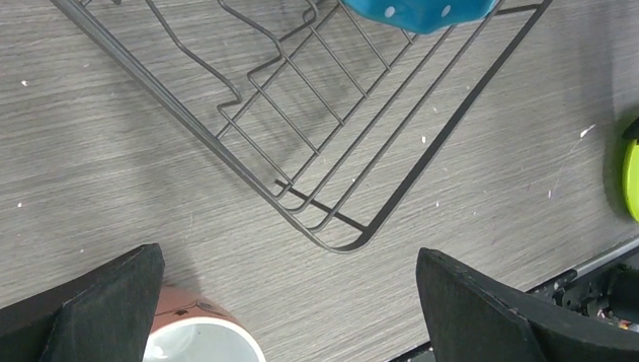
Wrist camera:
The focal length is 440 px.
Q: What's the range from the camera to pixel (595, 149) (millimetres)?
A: The camera is 519 mm from pixel (595, 149).
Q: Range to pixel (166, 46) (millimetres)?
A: Its depth is about 290 mm.
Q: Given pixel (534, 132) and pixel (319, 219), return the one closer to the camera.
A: Pixel (319, 219) sits closer.
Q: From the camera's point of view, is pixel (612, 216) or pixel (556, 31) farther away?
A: I think pixel (612, 216).
